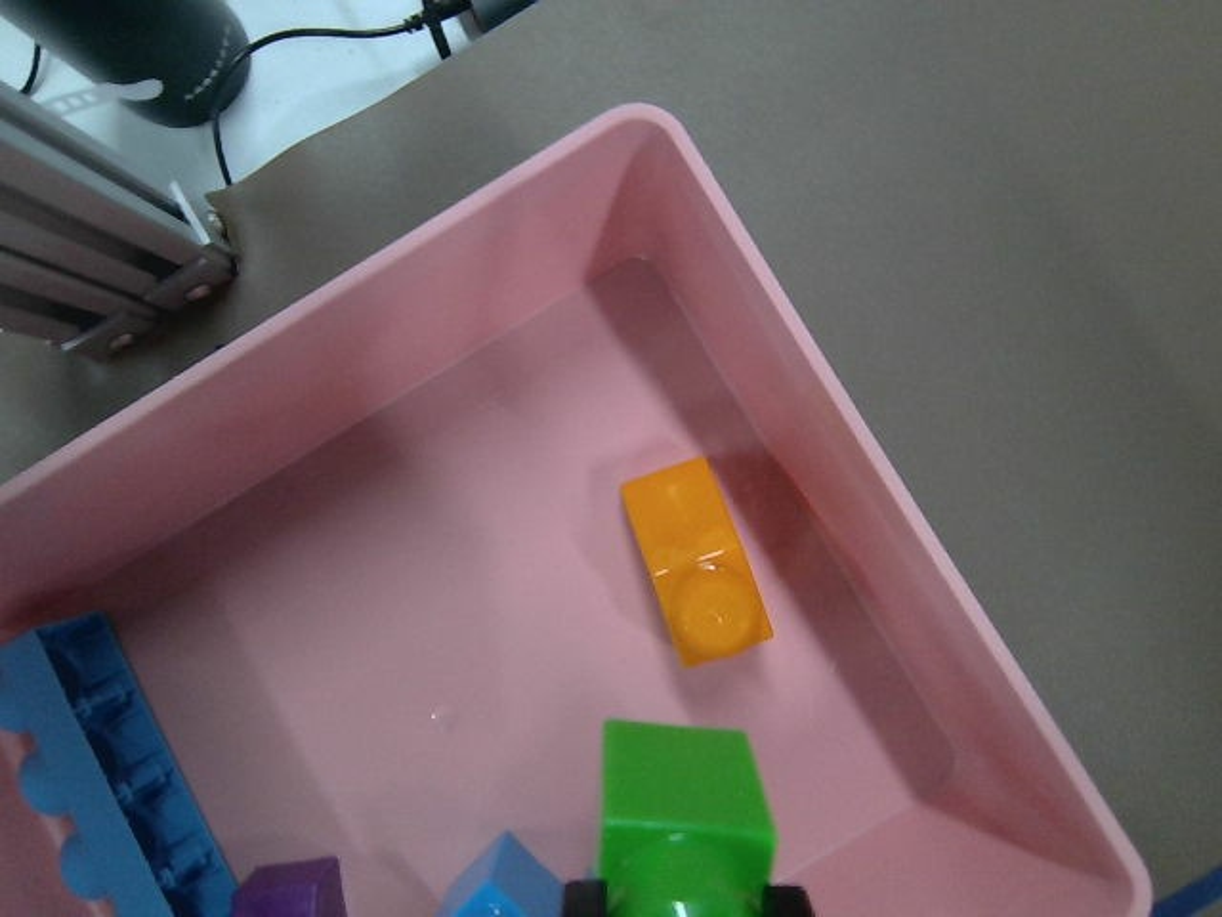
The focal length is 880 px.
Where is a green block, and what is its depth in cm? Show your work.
Location: (690, 835)
Opposite edges: (604, 818), (772, 825)
Apparent size = sqrt((772 - 604)^2 + (825 - 818)^2) = 168 px
Real size ≈ 2.8 cm
Distance from the camera = focal length * real size / apparent size = 880 * 2.8 / 168 = 14.7 cm
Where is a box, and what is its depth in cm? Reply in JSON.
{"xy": [350, 539], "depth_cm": 32.7}
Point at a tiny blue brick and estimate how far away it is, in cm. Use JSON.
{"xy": [506, 883], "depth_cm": 28.8}
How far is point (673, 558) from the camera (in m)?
0.28
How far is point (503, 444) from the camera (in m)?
0.33
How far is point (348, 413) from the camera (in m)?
0.32
